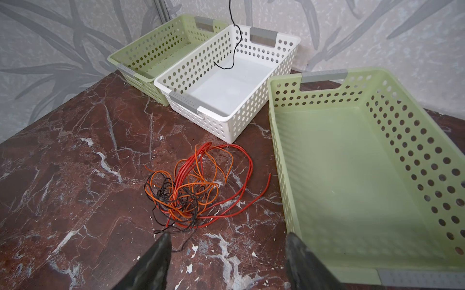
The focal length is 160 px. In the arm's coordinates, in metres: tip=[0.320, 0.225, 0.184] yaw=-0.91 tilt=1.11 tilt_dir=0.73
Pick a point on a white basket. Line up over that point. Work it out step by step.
White basket: at (220, 98)
Spot straight below the gripper: (240, 261)
Gap right in the picture: about -0.033 m
Gap up in the picture: about 0.328 m
Picture right, in the arm's axes = (cos(yaw), sin(yaw)) = (cos(-0.91), sin(-0.91)) = (0.614, -0.790)
Picture up, in the arm's axes = (-sin(yaw), cos(yaw)) = (0.790, 0.614)
Move = gap right * picture right + gap up * picture up = -0.033 * (0.614, -0.790) + 0.328 * (0.790, 0.614) = (0.239, 0.227) m
New position = tip + move = (0.320, 0.225) + (0.239, 0.227) = (0.559, 0.452) m
Distance to move = sqrt(0.239^2 + 0.227^2) = 0.330 m
Lined up before the move (within 0.02 m)? 0.330 >= 0.02, so no
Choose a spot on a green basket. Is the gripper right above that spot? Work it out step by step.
Green basket: at (370, 165)
Spot straight below the gripper: (240, 261)
Gap right in the picture: about 0.232 m
Gap up in the picture: about 0.126 m
Picture right, in the arm's axes = (cos(yaw), sin(yaw)) = (cos(-0.91), sin(-0.91)) = (0.614, -0.790)
Picture up, in the arm's axes = (-sin(yaw), cos(yaw)) = (0.790, 0.614)
Move = gap right * picture right + gap up * picture up = 0.232 * (0.614, -0.790) + 0.126 * (0.790, 0.614) = (0.242, -0.106) m
New position = tip + move = (0.320, 0.225) + (0.242, -0.106) = (0.562, 0.119) m
Distance to move = sqrt(0.242^2 + (-0.106)^2) = 0.264 m
Lined up (within 0.02 m)? 0.264 >= 0.02, so no
